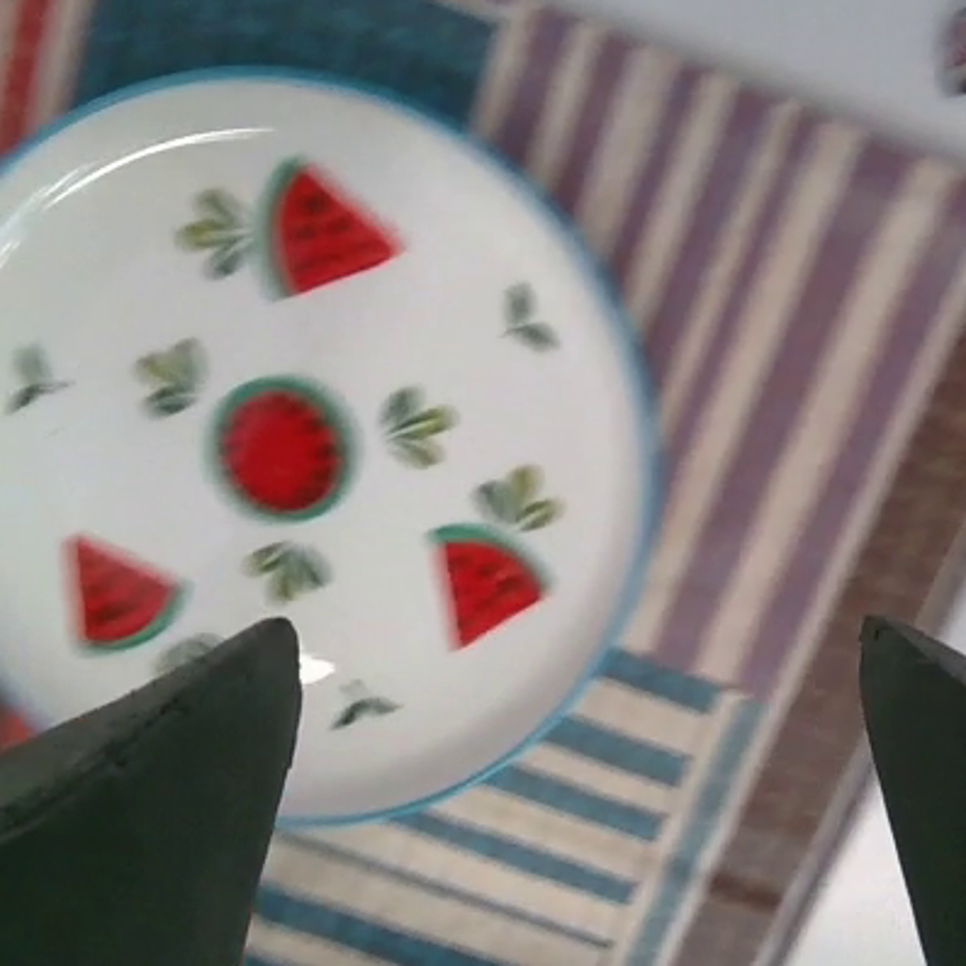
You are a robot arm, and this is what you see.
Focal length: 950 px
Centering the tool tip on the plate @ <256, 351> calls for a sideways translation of 8.9 cm to the left.
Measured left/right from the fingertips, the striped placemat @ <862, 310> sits 7.8 cm to the right.
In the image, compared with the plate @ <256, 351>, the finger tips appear lower.
